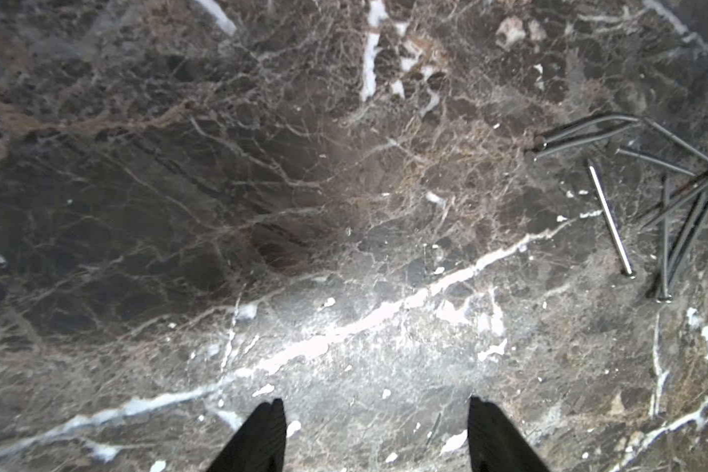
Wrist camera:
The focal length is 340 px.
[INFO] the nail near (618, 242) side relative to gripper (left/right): right
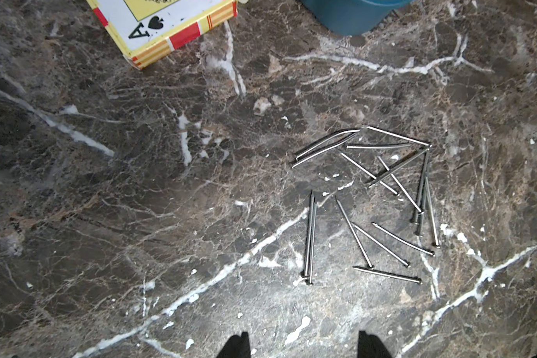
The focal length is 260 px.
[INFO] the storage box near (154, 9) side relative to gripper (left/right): left
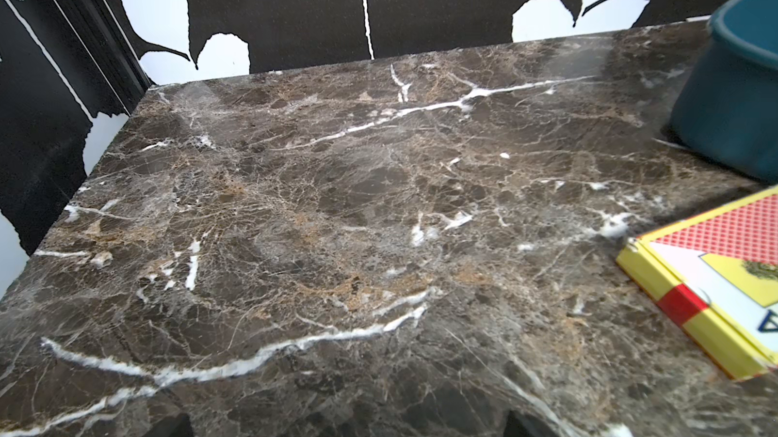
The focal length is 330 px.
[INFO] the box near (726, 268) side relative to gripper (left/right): right
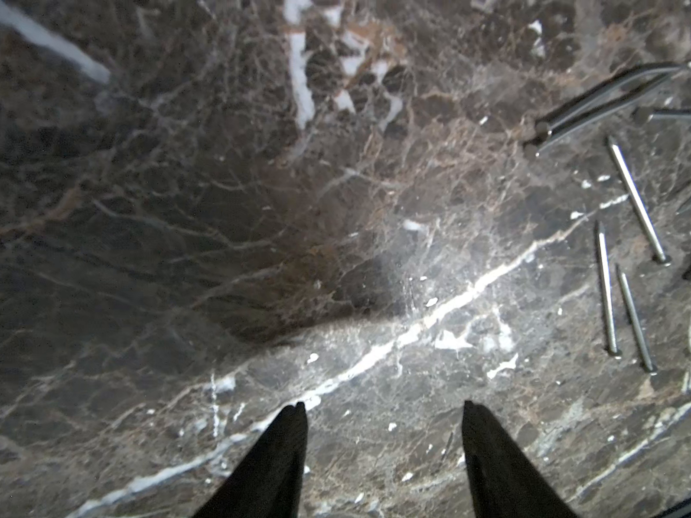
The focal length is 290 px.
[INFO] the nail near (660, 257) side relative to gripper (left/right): right
